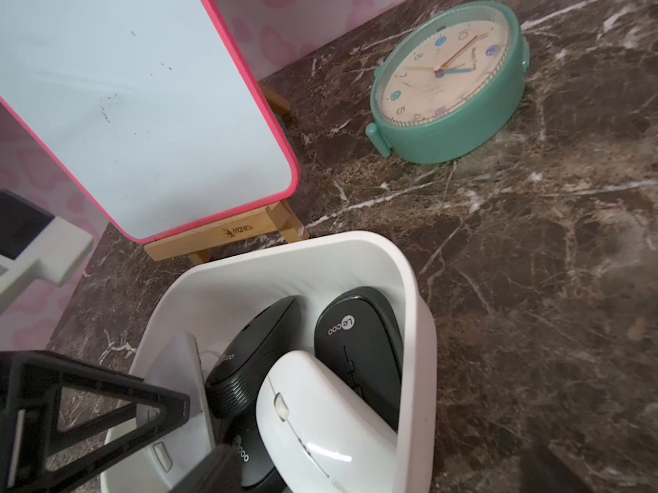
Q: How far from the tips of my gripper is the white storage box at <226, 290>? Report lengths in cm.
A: 23.2
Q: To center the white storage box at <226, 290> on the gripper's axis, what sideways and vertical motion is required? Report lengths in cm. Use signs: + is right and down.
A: -13.0, 4.8
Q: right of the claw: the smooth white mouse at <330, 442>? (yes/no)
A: No.
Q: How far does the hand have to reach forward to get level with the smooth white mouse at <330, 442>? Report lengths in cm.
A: 5.3
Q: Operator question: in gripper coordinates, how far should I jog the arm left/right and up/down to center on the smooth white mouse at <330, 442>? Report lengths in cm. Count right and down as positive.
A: -2.3, 5.8
